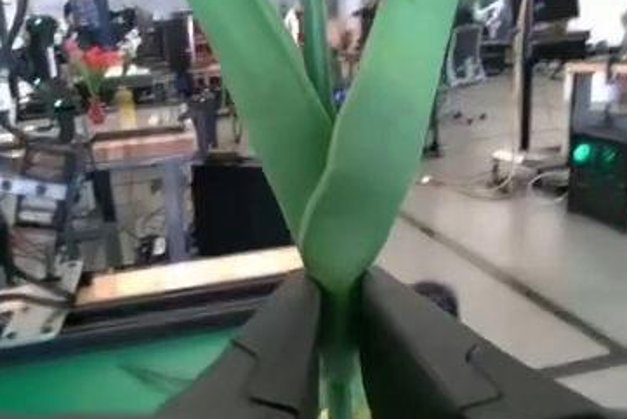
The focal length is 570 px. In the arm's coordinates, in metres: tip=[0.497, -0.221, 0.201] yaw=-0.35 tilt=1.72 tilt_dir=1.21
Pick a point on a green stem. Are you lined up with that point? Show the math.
Green stem: pixel (316, 47)
Going straight down, the gripper lands at: (325, 300)
Offset right in the image ≈ 0.001 m
Offset up in the image ≈ 0.001 m
Image right, in the arm's axes = (cos(yaw), sin(yaw)) = (cos(-0.35), sin(-0.35)) = (0.939, -0.343)
Image up, in the arm's axes = (-sin(yaw), cos(yaw)) = (0.343, 0.939)
Move = offset right × image right + offset up × image up = 0.001 × (0.939, -0.343) + 0.001 × (0.343, 0.939) = (0.001, 0.001) m
Goal = tip + move = (0.497, -0.221) + (0.001, 0.001) = (0.498, -0.220) m
Distance to move = √(0.001² + 0.001²) = 0.001 m
Lined up (within 0.02 m)? 0.001 < 0.02, so yes
